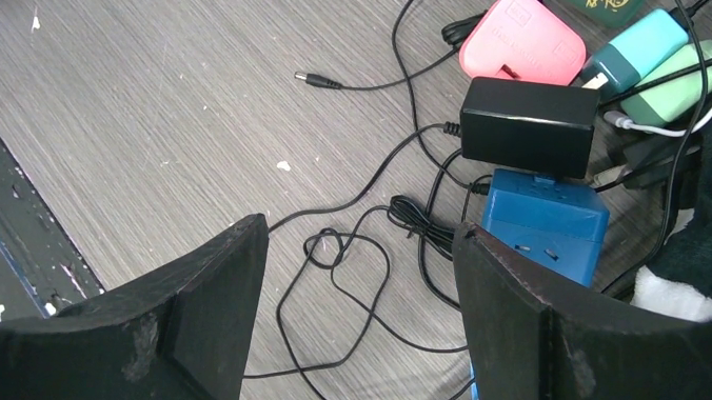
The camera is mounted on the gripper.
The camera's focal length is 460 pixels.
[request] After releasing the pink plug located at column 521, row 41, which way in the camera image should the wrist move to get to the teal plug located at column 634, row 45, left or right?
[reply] Right.
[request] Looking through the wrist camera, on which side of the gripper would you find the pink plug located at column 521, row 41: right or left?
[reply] Right.
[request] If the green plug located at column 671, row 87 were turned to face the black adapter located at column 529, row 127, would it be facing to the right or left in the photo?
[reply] Left.
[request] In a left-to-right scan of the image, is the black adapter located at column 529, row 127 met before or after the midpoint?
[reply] After.
